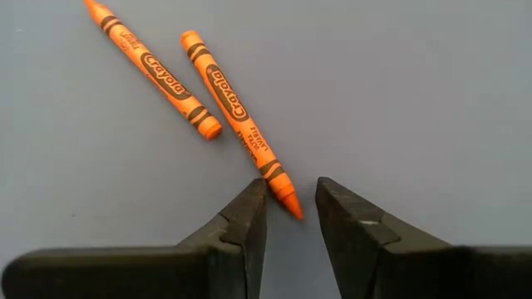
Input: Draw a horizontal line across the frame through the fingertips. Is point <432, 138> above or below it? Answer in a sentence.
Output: Point <432, 138> appears above the fingertips in the frame.
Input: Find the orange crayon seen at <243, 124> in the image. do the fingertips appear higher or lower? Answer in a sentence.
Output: The fingertips are lower in the image.
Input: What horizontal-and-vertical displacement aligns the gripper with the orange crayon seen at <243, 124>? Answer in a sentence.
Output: Pointing the fingers straight at the orange crayon seen at <243, 124> calls for a shift of 20 mm left and 27 mm up.
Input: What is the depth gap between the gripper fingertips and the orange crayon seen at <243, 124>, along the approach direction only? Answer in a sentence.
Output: Ignoring sideways offset, the orange crayon seen at <243, 124> is ahead of the fingertips along the tool axis by 10 mm.
